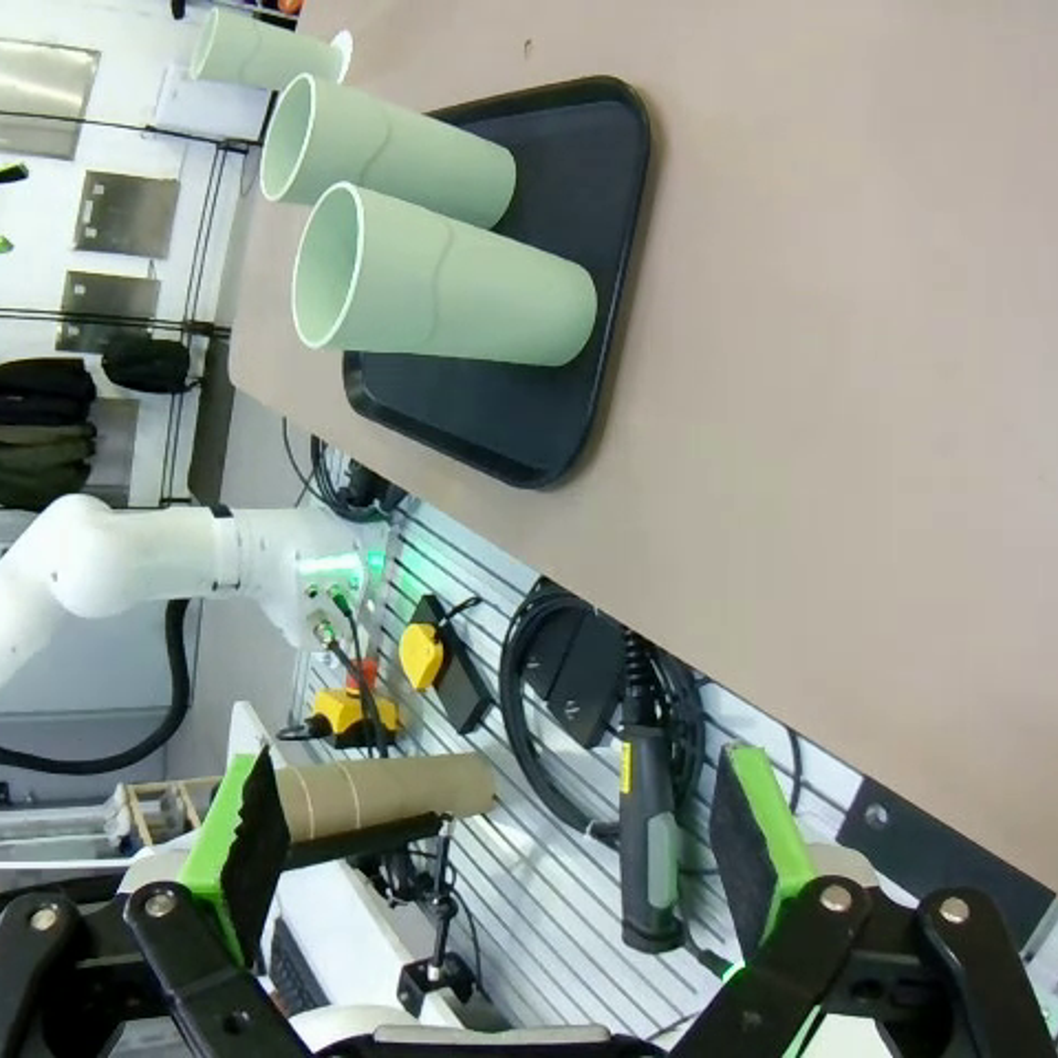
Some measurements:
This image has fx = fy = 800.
true width of the tray cups (m)	0.075
lens-to-tray cups distance (m)	0.379
